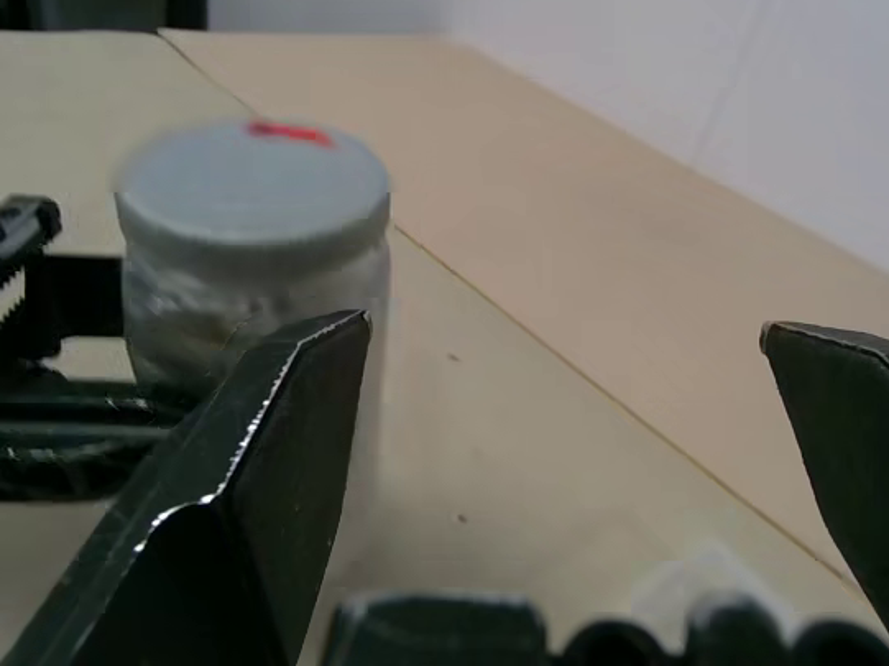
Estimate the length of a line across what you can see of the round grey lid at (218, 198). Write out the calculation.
Real span ≈ 4.8 cm
Opposite edges: (115, 198), (388, 198)
Span in pixels = 388 - 115 = 273 px
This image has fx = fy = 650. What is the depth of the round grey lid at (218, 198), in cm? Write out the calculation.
Depth = focal length · real span / span in pixels = 650 · 4.8 / 273 = 11.4 cm
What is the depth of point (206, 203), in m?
0.12
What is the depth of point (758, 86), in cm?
63.6
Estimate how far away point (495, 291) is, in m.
0.41
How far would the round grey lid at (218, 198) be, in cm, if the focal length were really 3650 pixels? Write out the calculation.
Depth = focal length · real span / span in pixels = 3650 · 4.8 / 273 = 64.2 cm
